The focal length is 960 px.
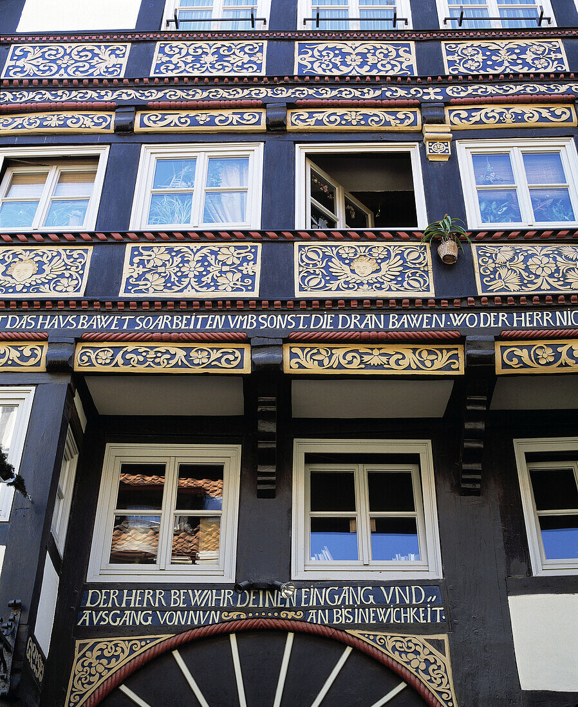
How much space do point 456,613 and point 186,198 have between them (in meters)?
5.51

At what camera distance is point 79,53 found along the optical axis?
493 inches

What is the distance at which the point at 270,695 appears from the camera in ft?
28.6

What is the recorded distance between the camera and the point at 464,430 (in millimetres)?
9750

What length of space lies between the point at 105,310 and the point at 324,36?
5050mm

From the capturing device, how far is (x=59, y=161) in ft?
38.6

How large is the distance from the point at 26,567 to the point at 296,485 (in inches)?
113

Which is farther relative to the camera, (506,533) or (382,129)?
(382,129)

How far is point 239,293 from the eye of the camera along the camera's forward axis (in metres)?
10.1

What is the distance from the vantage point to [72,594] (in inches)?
364

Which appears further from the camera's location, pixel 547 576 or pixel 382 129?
pixel 382 129

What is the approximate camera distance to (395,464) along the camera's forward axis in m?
10.2

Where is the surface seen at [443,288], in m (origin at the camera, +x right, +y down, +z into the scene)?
(1.62, -0.68, 10.12)

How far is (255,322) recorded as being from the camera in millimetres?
9898

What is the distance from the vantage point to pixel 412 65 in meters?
12.3

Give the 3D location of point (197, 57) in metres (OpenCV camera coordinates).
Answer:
(-1.18, -3.82, 12.43)

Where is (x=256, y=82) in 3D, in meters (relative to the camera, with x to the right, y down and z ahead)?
(-0.41, -3.39, 12.06)

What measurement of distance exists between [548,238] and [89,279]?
16.2 feet

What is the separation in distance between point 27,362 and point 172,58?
4.92 meters

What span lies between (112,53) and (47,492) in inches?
251
